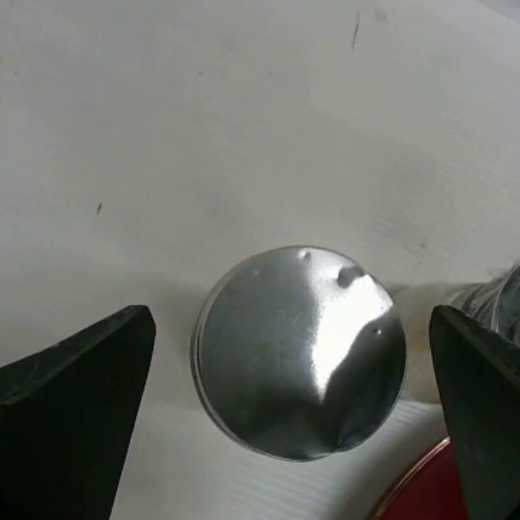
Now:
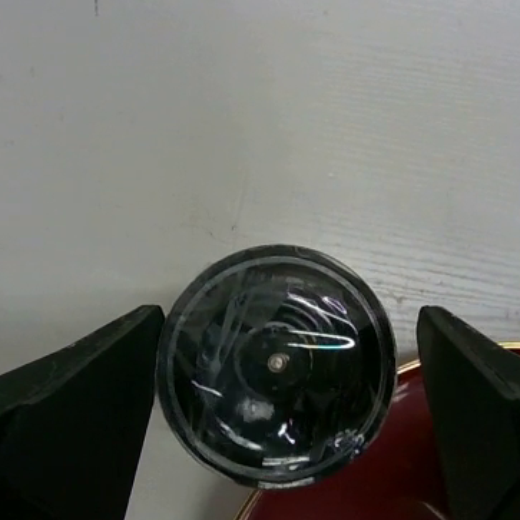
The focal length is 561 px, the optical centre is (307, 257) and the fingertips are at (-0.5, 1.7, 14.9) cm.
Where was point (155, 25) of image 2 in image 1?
[395, 69]
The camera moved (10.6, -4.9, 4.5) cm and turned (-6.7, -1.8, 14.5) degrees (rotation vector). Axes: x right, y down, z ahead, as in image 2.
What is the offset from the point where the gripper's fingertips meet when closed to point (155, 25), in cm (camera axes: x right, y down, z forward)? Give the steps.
Match in image 1: (395, 69)
Lens distortion: small
With the camera's turn undone = (395, 69) rotated by (6.7, 1.8, -14.5) degrees = (357, -27)
Shift in x = 357 - 155 = 202 px
Pixels from centre = 357 - 307 = 50 px
Depth = (focal length * move right - pixels from centre * move ahead) / shift = (561 * 10.6 - 50 * 4.5) / 202 = (5946.6 - 225) / 202 = 5721.6 / 202 = 28.3 cm
Right of the camera ≈ -7.8 cm
Down from the camera ≈ -11.8 cm
From the fingertips = (right, down, depth) - fingertips = (-7.8, -11.8, 28.3) - (-0.5, 1.7, 14.9) = (-7.3, -13.5, 13.4) cm
Would closing now pinch that exact spot? no
